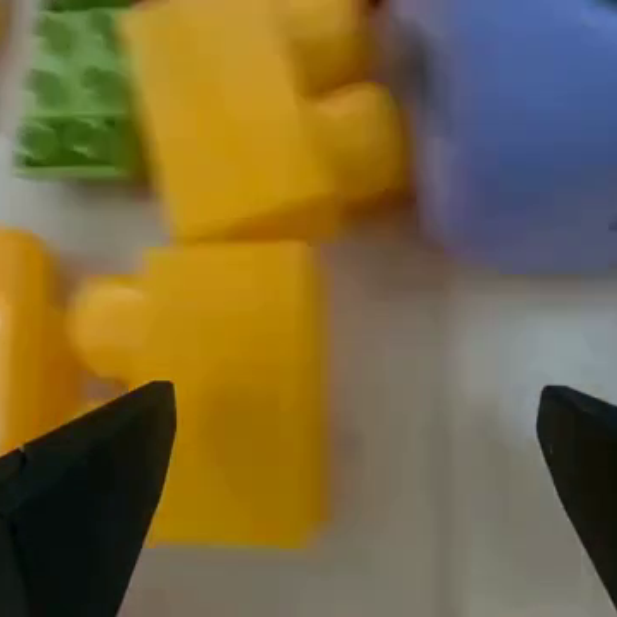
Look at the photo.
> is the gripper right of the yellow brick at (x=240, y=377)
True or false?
true
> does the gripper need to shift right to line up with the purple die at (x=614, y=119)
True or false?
true
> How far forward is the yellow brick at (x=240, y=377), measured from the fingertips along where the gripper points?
7 mm
